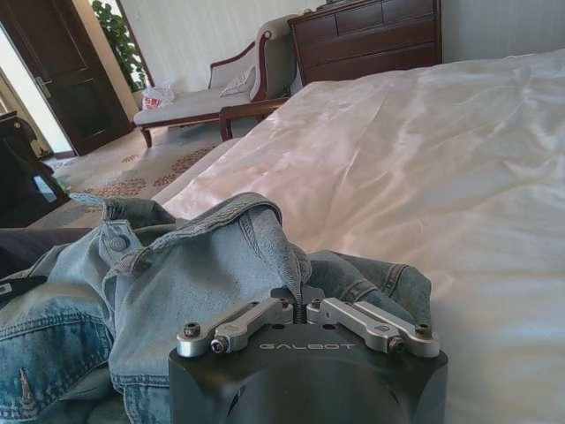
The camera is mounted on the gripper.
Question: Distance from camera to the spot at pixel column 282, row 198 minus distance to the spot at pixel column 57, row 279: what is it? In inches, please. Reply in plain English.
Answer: The spot at pixel column 282, row 198 is more remote from the camera than the spot at pixel column 57, row 279 by 13.7 inches.

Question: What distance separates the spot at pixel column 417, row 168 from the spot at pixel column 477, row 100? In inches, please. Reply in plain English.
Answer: The direct distance between the spot at pixel column 417, row 168 and the spot at pixel column 477, row 100 works out to 18.7 inches.

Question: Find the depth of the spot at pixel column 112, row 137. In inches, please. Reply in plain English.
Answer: In this image, the depth of the spot at pixel column 112, row 137 is roughly 187.4 inches.

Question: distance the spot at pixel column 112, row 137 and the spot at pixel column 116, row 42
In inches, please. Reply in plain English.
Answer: The actual distance between the spot at pixel column 112, row 137 and the spot at pixel column 116, row 42 is close to 61.7 inches.

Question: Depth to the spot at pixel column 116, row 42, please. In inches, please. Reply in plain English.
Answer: Along the camera's viewing axis, the spot at pixel column 116, row 42 is 202.5 inches out.

